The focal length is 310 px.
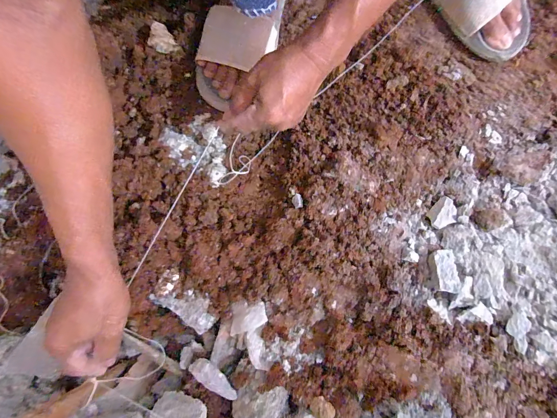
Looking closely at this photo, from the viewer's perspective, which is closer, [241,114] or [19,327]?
[241,114]

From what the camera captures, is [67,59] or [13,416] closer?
[67,59]

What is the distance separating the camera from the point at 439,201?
40.4 cm

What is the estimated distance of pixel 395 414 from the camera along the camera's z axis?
1.115 feet

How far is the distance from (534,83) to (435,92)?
161mm

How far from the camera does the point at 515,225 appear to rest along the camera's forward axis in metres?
0.393

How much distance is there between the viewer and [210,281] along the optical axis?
39.1cm

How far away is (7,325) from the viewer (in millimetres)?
378

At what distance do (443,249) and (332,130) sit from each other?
0.669 ft

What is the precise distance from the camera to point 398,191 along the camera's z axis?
0.404 m

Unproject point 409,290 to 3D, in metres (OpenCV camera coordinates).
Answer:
(0.152, 0.095, 0.361)

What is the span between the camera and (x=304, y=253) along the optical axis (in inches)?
14.67

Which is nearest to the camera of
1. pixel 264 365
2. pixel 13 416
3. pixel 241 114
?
pixel 241 114

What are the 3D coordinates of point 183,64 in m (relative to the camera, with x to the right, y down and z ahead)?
(-0.138, -0.210, 0.449)

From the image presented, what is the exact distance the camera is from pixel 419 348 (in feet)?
1.115

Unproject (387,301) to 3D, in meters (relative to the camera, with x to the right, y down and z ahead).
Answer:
(0.124, 0.106, 0.353)

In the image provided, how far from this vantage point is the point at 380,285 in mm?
357

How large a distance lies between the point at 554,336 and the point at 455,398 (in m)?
0.136

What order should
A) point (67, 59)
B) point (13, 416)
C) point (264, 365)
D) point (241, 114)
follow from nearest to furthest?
1. point (67, 59)
2. point (241, 114)
3. point (264, 365)
4. point (13, 416)

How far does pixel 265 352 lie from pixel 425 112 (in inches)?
14.57

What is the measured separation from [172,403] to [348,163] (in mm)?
363

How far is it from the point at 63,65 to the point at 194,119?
220 millimetres
